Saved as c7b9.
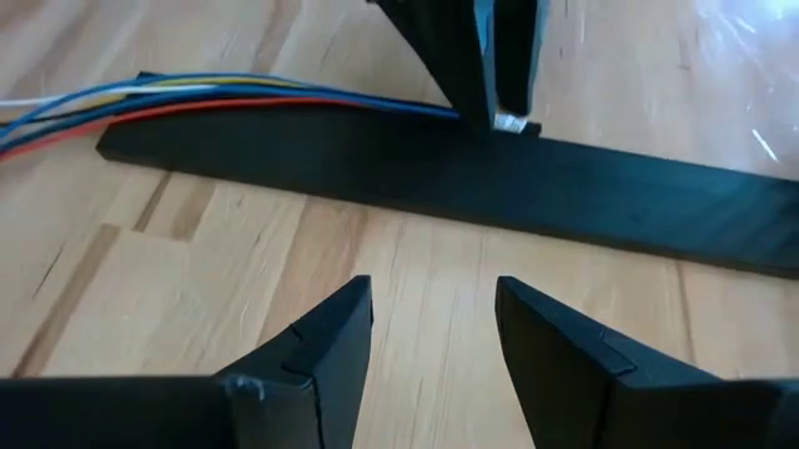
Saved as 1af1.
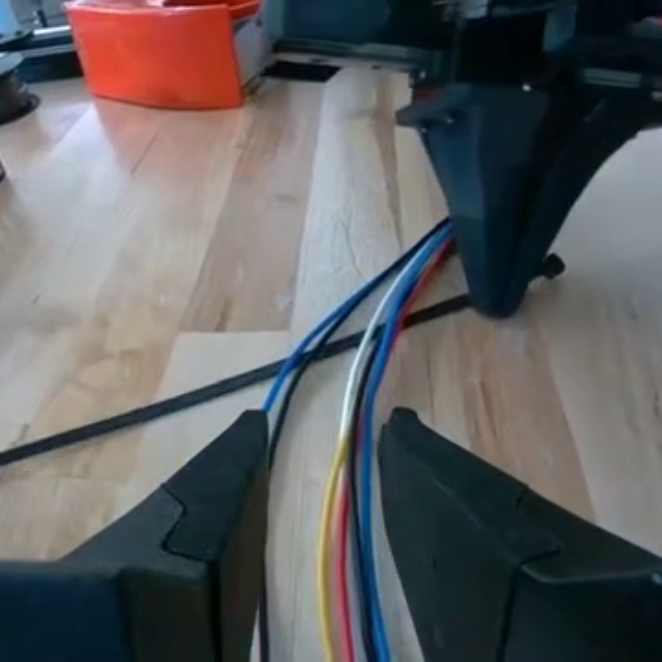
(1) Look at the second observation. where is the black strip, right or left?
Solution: left
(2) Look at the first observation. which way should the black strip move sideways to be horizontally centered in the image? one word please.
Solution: left
